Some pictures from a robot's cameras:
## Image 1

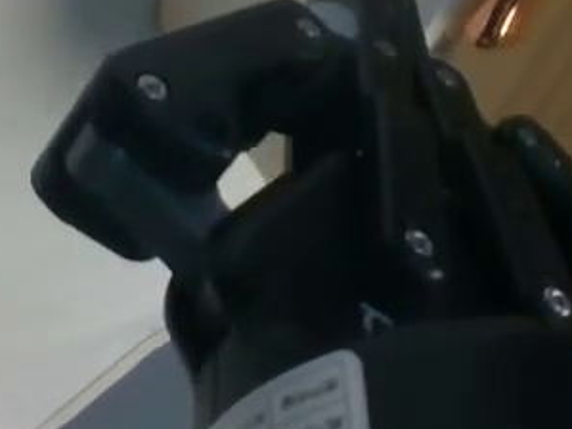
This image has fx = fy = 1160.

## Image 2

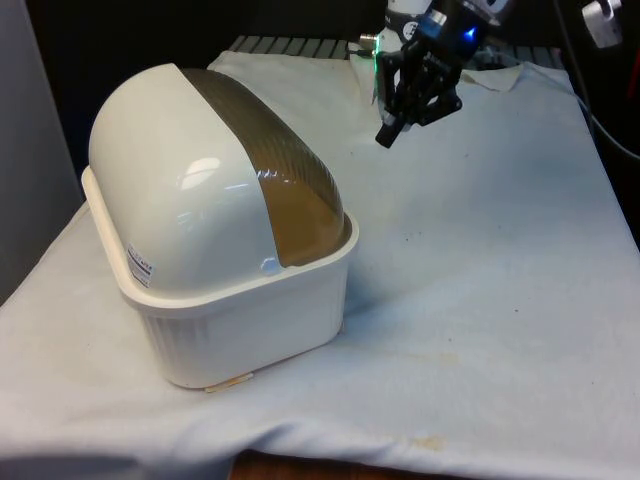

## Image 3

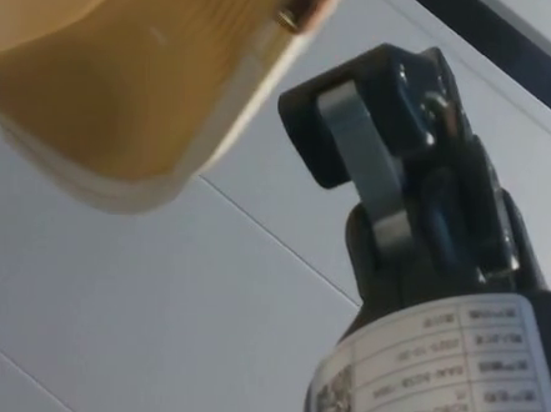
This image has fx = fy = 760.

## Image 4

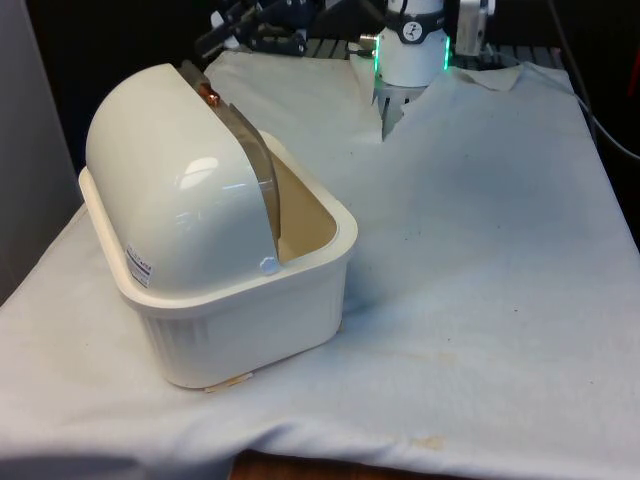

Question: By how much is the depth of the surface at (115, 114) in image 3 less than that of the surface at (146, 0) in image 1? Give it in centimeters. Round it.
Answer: 10cm

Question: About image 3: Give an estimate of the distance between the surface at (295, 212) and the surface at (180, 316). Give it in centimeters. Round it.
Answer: around 25cm

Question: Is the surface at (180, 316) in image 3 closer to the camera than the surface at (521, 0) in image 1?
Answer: no

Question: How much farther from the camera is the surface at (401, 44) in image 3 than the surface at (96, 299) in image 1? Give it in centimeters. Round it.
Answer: 56cm

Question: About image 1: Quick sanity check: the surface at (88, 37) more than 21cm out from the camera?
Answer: yes

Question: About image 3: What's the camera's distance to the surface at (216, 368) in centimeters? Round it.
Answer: around 126cm

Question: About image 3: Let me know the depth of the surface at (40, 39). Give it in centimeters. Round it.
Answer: around 40cm

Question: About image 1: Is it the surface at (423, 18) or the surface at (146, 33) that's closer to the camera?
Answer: the surface at (423, 18)

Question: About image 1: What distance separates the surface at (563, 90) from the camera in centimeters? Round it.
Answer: around 36cm

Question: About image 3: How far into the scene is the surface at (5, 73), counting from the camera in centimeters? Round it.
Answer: around 38cm

